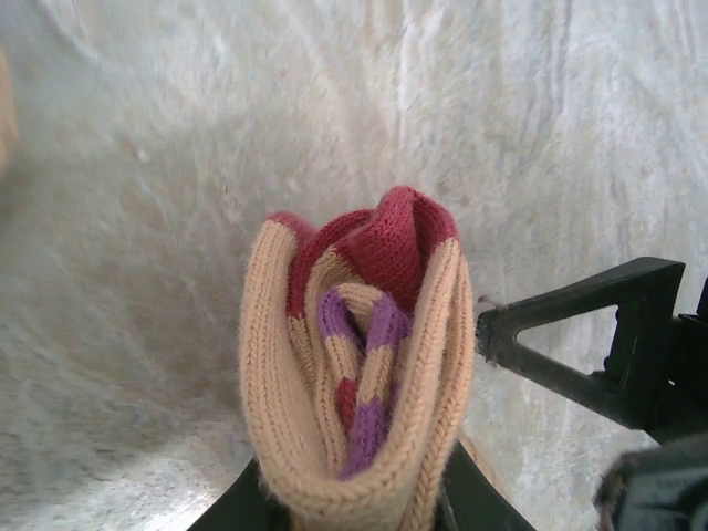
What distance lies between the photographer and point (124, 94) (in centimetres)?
12.0

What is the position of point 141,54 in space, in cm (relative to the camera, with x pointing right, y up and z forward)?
(-6.0, 6.1, 12.3)

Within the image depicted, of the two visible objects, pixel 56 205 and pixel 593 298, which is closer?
pixel 56 205

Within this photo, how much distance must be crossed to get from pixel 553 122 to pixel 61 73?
0.220 meters

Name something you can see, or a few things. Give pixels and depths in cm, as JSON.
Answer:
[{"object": "folded beige sock", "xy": [354, 355], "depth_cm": 7.5}]

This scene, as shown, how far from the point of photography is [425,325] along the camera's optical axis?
70mm

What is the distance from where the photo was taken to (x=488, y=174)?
0.654 ft

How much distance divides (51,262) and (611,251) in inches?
10.70

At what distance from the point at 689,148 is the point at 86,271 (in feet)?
1.309

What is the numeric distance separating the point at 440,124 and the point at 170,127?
0.110 metres

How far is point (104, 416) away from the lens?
11.3 centimetres

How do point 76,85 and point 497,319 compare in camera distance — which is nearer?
point 76,85

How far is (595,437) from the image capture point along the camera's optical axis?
23.4 cm

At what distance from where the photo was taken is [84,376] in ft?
0.363

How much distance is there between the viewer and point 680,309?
0.988ft

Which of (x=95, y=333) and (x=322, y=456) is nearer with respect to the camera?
(x=322, y=456)

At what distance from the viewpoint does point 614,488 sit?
3.00 inches

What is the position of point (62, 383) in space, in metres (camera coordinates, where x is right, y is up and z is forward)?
(-0.073, -0.029, 0.108)
